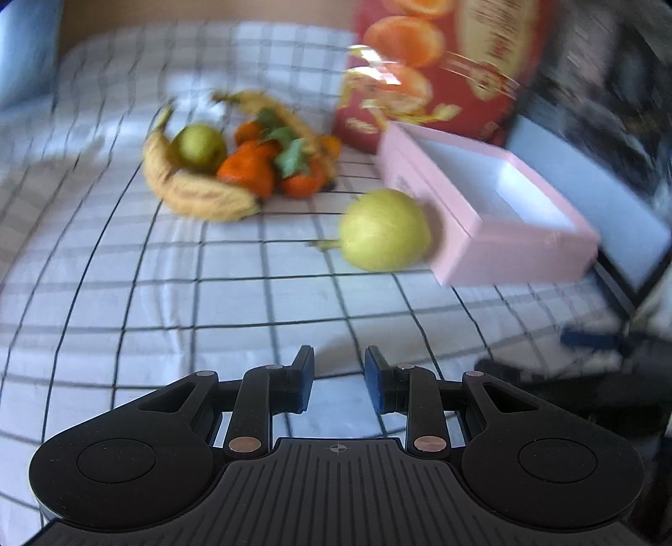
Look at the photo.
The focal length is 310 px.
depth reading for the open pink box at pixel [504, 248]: 21.6 cm
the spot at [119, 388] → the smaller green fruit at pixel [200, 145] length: 21.7 cm
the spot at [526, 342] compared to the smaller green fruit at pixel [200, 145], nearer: the spot at [526, 342]
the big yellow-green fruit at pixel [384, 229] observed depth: 19.4 cm
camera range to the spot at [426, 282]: 24.1 cm
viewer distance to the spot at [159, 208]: 24.1 cm
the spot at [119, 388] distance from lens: 13.1 cm
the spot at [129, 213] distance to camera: 22.9 cm
